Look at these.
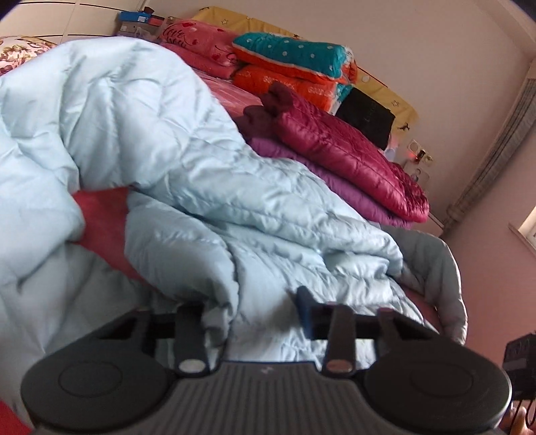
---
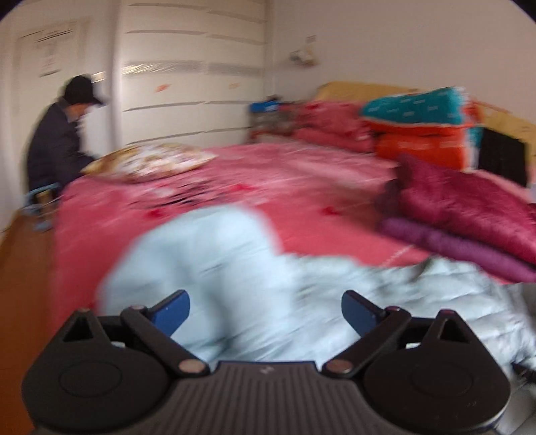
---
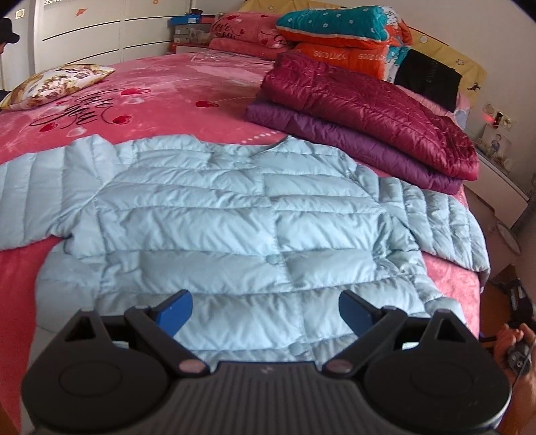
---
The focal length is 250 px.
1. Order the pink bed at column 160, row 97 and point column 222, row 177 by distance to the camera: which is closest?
Point column 222, row 177.
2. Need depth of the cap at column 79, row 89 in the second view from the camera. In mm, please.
709 mm.
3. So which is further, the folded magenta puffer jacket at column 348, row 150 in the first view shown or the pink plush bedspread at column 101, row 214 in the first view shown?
The folded magenta puffer jacket.
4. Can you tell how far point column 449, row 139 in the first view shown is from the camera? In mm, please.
1418 mm.
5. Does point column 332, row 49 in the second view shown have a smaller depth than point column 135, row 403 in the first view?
No.
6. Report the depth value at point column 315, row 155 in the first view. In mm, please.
437 mm.
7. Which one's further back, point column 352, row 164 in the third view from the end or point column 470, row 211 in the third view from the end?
Point column 470, row 211 in the third view from the end.
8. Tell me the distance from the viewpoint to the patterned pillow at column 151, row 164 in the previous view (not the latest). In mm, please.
639 mm.
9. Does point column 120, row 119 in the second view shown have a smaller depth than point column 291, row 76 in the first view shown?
No.
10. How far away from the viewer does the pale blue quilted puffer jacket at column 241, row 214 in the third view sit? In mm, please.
230 mm.
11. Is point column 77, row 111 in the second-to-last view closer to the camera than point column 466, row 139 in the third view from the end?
Yes.
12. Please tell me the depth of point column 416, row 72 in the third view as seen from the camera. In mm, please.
890 mm.
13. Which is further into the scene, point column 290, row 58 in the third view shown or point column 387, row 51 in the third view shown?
Point column 387, row 51 in the third view shown.
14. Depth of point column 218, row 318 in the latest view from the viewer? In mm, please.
168 mm.
